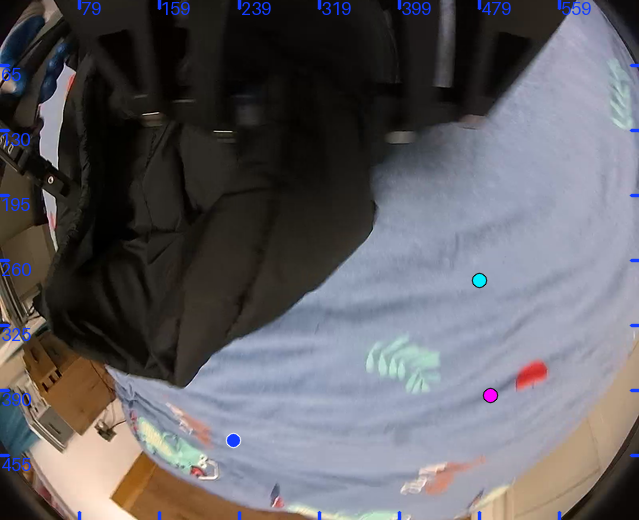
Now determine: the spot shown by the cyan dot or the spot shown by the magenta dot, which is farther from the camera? spot shown by the magenta dot
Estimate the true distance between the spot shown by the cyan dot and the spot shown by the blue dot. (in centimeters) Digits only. 50.6
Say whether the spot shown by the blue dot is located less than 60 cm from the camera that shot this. Yes.
